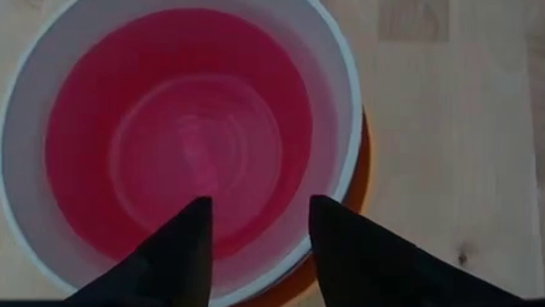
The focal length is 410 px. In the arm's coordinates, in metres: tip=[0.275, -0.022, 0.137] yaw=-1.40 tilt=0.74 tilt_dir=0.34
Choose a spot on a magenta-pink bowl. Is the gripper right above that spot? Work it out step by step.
Magenta-pink bowl: at (187, 128)
Going straight down, the gripper lands at: (276, 263)
Gap right in the image ≈ -0.043 m
Gap up in the image ≈ 0.065 m
Image right, in the arm's axes = (cos(yaw), sin(yaw)) = (cos(-1.40), sin(-1.40)) = (0.170, -0.985)
Image up, in the arm's axes = (-sin(yaw), cos(yaw)) = (0.985, 0.170)
Move = gap right * image right + gap up * image up = -0.043 * (0.170, -0.985) + 0.065 * (0.985, 0.170) = (0.057, 0.053) m
Target = tip + move = (0.275, -0.022) + (0.057, 0.053) = (0.332, 0.031) m
Length of the move = sqrt(0.057^2 + 0.053^2) = 0.078 m
Lined up (within 0.02 m)? 0.078 >= 0.02, so no
